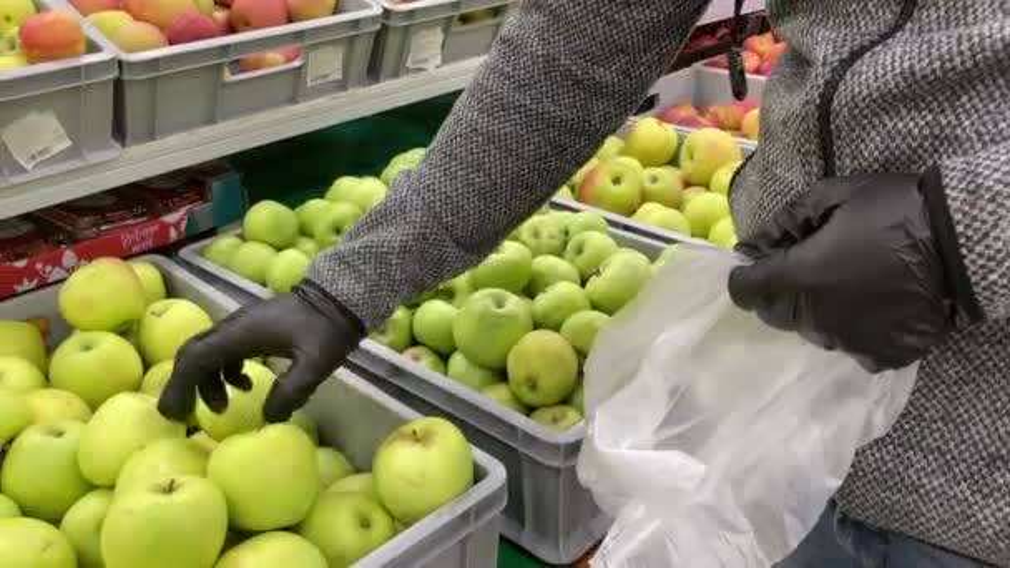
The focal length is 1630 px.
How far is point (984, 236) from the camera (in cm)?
83.4
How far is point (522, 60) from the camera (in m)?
1.116
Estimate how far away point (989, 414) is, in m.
0.932
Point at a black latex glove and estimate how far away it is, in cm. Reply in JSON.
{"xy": [859, 269], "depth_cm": 86.1}
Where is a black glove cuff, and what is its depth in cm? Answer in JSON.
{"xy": [949, 248], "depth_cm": 84.3}
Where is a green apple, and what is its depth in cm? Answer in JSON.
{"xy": [266, 477], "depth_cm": 117.5}
